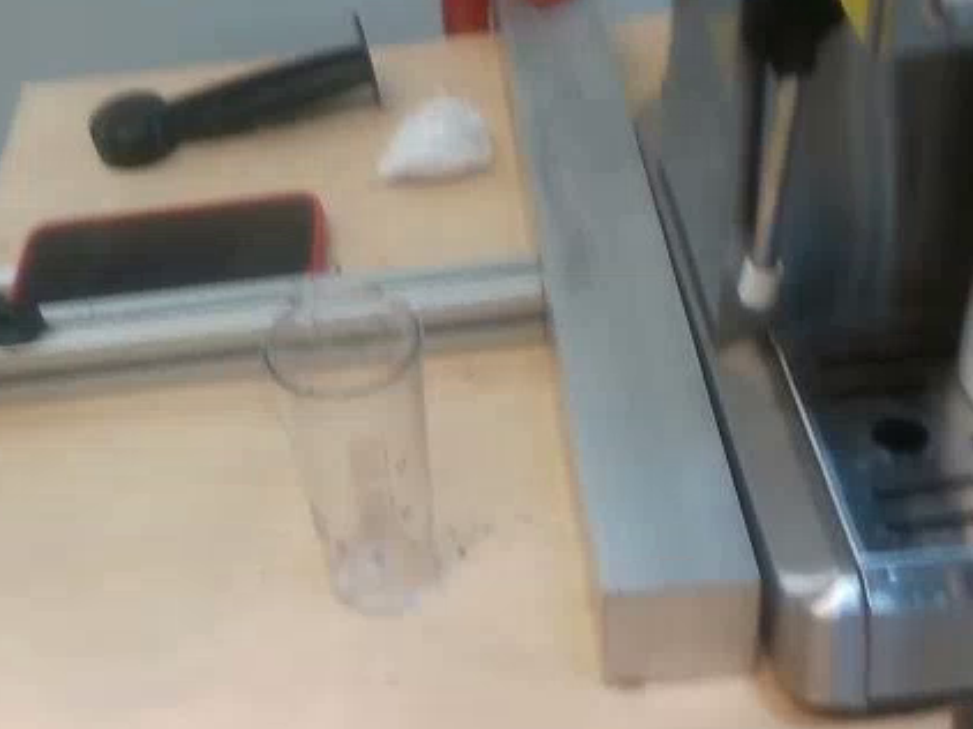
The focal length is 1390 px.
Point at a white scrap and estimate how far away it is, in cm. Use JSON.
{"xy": [436, 139], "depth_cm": 68.1}
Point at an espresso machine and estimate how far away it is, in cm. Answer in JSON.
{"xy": [881, 568], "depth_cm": 42.5}
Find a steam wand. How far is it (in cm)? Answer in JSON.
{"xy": [775, 164], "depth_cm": 45.3}
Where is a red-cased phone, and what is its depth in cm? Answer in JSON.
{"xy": [174, 247], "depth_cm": 65.6}
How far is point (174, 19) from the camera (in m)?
1.256
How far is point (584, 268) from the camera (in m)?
0.557
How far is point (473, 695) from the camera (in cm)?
47.7
